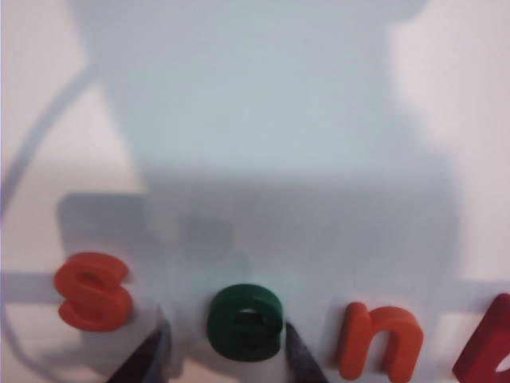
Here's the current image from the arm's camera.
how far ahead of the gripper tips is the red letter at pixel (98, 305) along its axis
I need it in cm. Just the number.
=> 0.8
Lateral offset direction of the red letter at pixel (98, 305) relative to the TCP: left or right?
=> left
